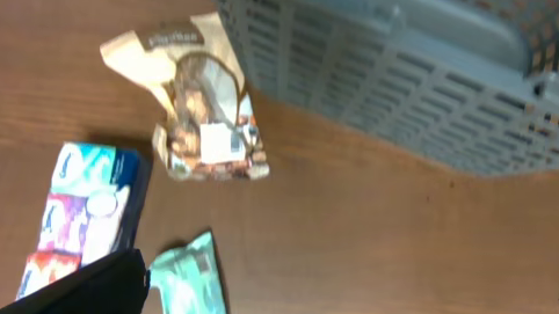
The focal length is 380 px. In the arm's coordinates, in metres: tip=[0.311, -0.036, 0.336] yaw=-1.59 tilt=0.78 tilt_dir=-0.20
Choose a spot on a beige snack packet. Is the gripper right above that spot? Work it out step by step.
Beige snack packet: pixel (174, 57)
Spot straight below the gripper: (269, 260)
Gap right in the image ~ -0.119 m
Gap up in the image ~ 0.215 m
Image right, in the arm's axes = (cos(yaw), sin(yaw)) = (cos(-1.59), sin(-1.59)) = (-0.019, -1.000)
Image up, in the arm's axes = (-sin(yaw), cos(yaw)) = (1.000, -0.019)
Move = gap right * image right + gap up * image up = -0.119 * (-0.019, -1.000) + 0.215 * (1.000, -0.019) = (0.217, 0.115) m
Target = tip + move = (0.311, -0.036) + (0.217, 0.115) = (0.528, 0.079) m
Length of the move = sqrt(0.217**2 + 0.115**2) = 0.246 m
Lined up (within 0.02 m)? 0.246 >= 0.02, so no
